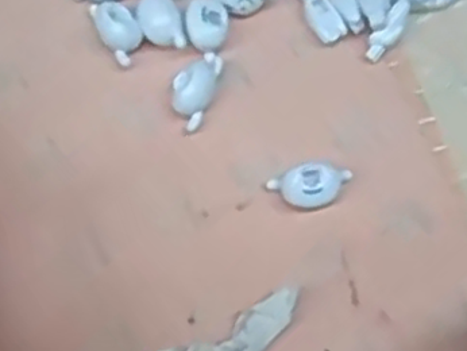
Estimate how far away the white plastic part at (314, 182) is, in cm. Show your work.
Endpoints: (282, 198), (351, 171)
Actual size ≈ 3.0 cm
Size in the image = sqrt((351 - 282)^2 + (198 - 171)^2) = 74 px
Focal length ≈ 810 px
Depth = focal length * actual size / size in the image = 810 * 3.0 / 74 = 32.8 cm
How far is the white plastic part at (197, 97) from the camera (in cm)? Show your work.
Endpoints: (213, 53), (186, 132)
Actual size ≈ 3.6 cm
Size in the image = sqrt((213 - 186)^2 + (132 - 53)^2) = 83 px
Depth = focal length * actual size / size in the image = 810 * 3.6 / 83 = 35.1 cm
